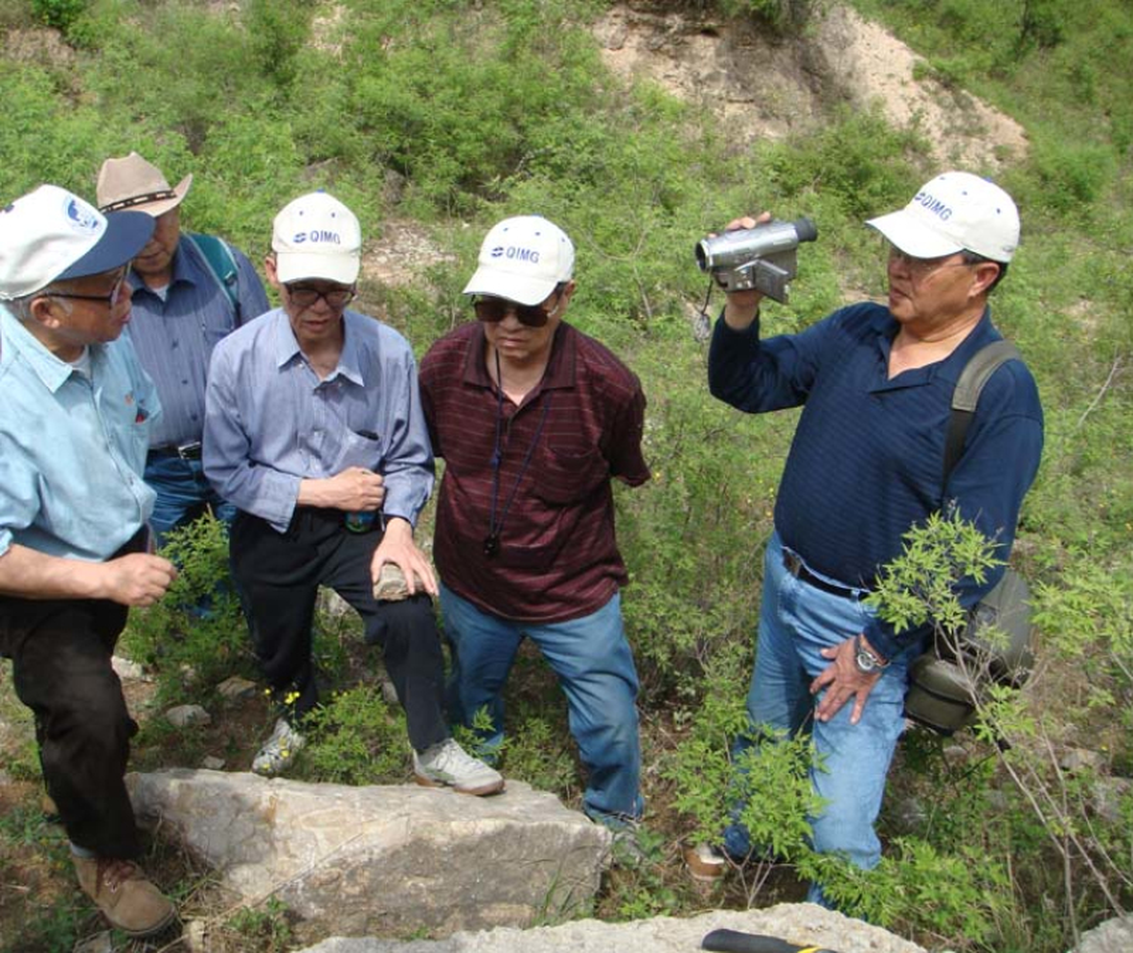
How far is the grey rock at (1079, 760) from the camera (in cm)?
412.5
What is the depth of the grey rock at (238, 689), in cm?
399.8
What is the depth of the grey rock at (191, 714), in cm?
378.3
